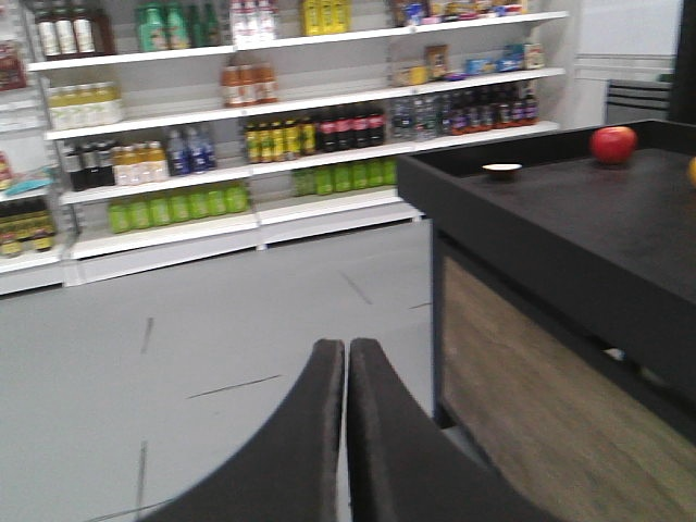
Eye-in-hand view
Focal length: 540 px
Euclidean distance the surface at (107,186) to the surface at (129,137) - 1.0 feet
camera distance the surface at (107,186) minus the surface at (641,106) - 1.2 feet
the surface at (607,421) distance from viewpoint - 2.6 feet
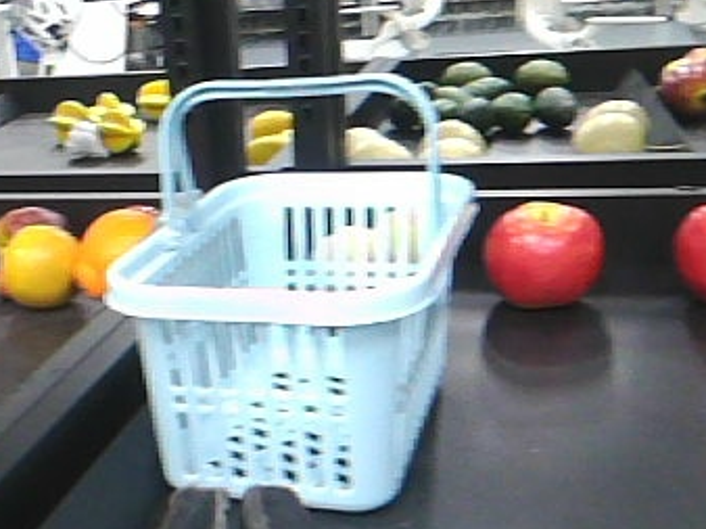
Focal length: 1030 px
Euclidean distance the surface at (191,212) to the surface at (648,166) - 1.8 feet
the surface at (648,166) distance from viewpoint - 3.6 feet
